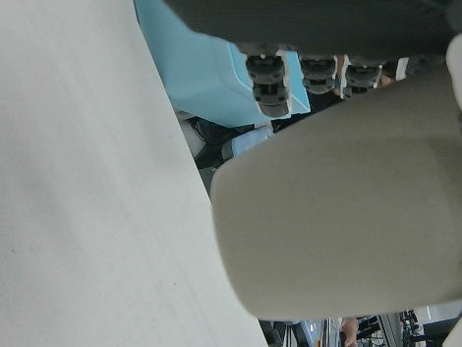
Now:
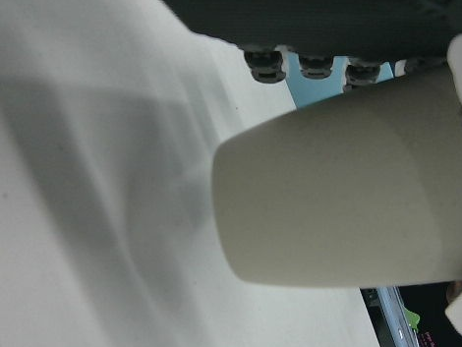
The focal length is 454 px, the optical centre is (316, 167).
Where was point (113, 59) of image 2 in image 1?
out of view
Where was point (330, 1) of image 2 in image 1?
on the gripper
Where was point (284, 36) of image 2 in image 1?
on the gripper
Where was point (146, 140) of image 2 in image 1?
out of view
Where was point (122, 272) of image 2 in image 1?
out of view
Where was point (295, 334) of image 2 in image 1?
out of view
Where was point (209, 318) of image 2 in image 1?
out of view
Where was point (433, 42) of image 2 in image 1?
on the gripper
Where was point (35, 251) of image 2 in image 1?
out of view
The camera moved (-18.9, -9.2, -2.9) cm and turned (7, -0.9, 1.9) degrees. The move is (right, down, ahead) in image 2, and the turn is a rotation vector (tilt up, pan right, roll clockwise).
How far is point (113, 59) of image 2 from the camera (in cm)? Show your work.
Match in image 1: out of view, so can't triangulate
Depth: about 18.1 cm
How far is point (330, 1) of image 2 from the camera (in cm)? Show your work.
Match in image 1: it moves with the camera, so can't triangulate
Depth: about 7.9 cm
